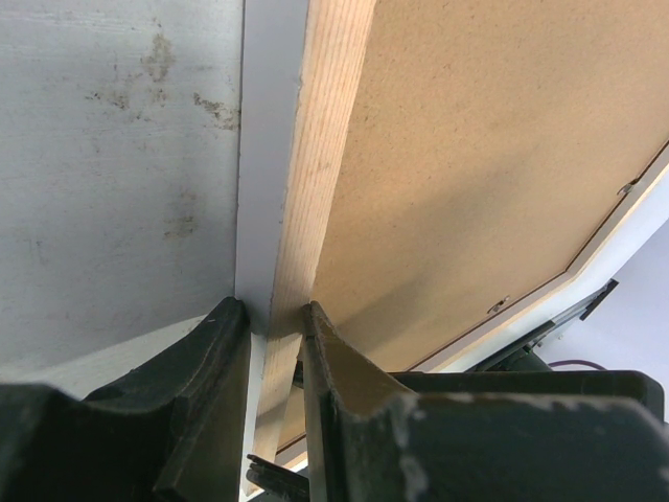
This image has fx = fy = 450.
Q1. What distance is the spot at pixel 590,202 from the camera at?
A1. About 32.2 cm.

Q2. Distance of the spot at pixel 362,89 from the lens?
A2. Somewhere near 11.5 cm.

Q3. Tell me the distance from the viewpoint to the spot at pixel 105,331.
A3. The depth is 12.0 cm.

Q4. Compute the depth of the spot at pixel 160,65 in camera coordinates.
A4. About 8.3 cm.

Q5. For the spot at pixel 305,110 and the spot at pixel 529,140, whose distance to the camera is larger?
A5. My answer is the spot at pixel 529,140.

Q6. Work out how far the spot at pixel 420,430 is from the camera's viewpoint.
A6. About 3.2 cm.

